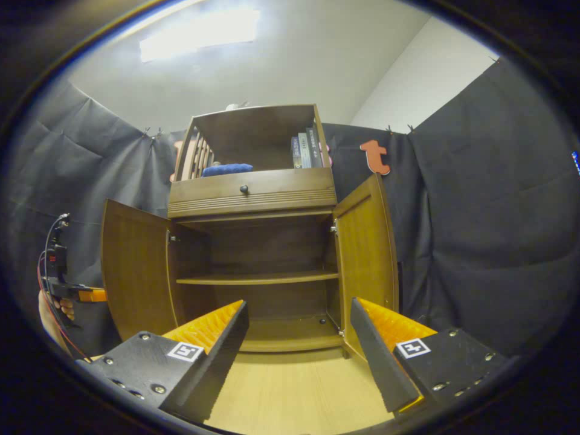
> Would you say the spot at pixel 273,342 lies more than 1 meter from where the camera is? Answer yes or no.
No
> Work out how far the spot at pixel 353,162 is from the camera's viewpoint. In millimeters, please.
It's roughly 1102 millimeters from the lens.
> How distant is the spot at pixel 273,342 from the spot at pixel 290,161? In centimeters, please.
Around 103.3 centimeters, point to point.
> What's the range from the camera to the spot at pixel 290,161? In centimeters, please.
The depth is 108.9 centimeters.
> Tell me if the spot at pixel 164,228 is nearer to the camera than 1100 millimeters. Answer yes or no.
Yes
